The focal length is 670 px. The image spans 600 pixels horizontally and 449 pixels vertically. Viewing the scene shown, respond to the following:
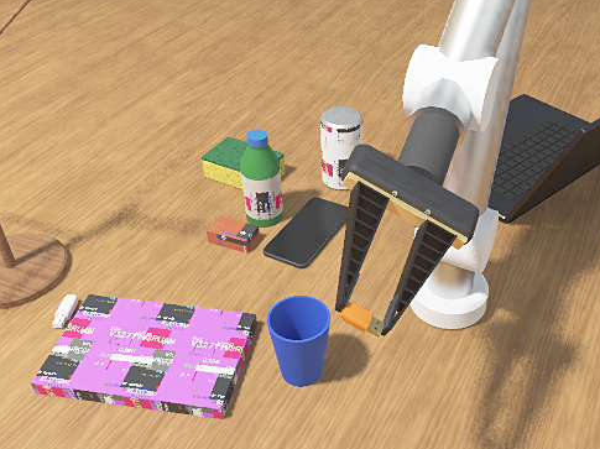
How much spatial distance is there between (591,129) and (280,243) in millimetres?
454

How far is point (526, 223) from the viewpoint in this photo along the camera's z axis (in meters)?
1.01

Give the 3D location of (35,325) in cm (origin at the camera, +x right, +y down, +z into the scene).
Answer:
(-33.7, 13.0, 89.2)

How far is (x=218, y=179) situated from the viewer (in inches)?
44.28

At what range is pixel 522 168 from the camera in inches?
43.26

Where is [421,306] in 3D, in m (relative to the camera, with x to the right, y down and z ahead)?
(0.155, 0.104, 0.847)

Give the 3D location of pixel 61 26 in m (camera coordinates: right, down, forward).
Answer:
(-0.569, -0.474, 1.665)

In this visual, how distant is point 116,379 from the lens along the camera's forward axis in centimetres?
79.1

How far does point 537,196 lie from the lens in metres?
0.98

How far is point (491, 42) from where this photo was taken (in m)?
0.67

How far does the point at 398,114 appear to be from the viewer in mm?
1281

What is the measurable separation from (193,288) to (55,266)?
7.75 inches

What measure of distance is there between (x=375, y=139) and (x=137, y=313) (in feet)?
1.81

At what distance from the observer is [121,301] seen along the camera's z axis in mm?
890

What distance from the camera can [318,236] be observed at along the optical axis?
3.255 feet
